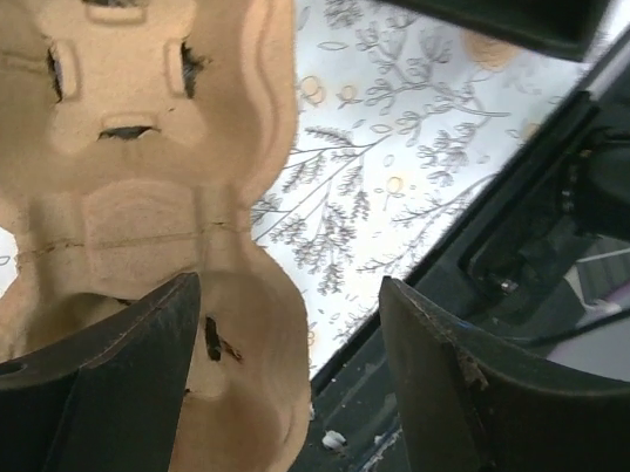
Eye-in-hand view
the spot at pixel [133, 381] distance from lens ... 8.8 centimetres.
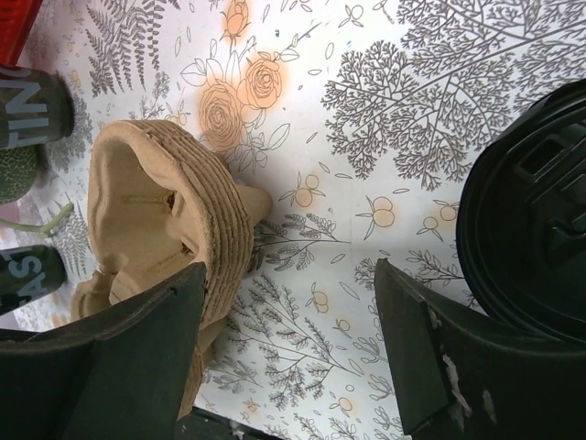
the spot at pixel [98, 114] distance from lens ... 31.6 centimetres.
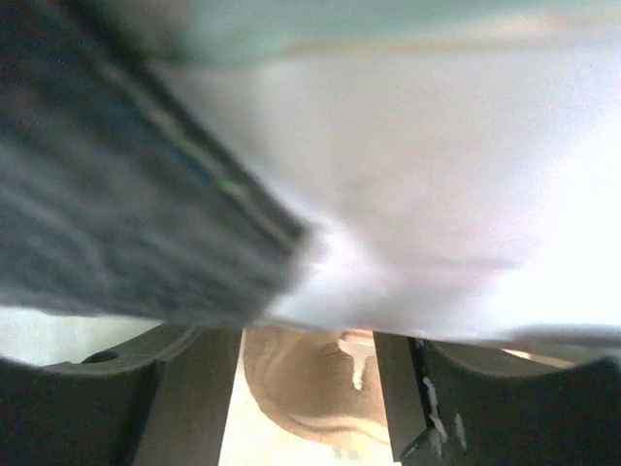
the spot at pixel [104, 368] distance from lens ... 6.3 centimetres.
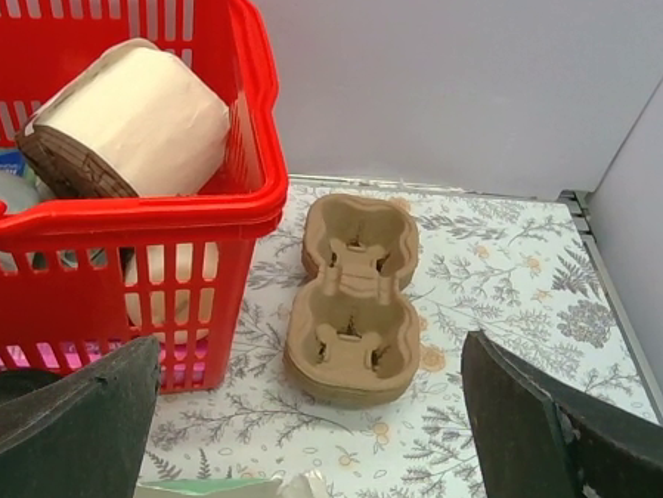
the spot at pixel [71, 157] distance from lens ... 38.1 centimetres.
